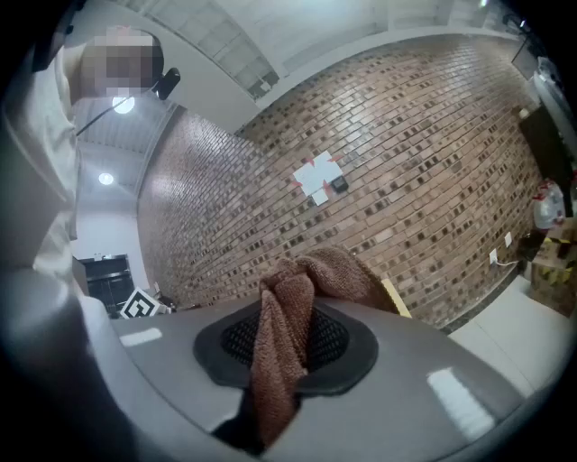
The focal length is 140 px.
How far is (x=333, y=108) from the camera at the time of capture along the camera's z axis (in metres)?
0.832

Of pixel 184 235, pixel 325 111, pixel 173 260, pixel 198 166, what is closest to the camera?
pixel 325 111

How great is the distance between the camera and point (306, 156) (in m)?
0.940

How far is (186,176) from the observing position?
65.80 inches

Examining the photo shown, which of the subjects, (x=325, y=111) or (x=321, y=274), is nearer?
(x=321, y=274)

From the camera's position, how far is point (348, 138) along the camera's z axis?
809 mm

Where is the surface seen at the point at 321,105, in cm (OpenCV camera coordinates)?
(25.9, -96.5, 86.5)

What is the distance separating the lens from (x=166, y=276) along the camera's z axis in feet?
7.281

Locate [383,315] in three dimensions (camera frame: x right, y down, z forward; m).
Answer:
(0.056, 0.053, 0.062)

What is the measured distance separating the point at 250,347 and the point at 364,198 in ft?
3.015

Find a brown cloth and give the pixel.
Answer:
(281,362)

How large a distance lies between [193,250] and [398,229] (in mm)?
2181

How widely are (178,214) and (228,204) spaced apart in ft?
3.960

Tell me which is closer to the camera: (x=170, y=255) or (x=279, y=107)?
(x=279, y=107)

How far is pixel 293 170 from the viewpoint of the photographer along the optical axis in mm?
986

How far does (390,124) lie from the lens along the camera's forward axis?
677 mm

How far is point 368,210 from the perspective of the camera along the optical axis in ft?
2.582

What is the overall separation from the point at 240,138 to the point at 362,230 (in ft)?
4.559
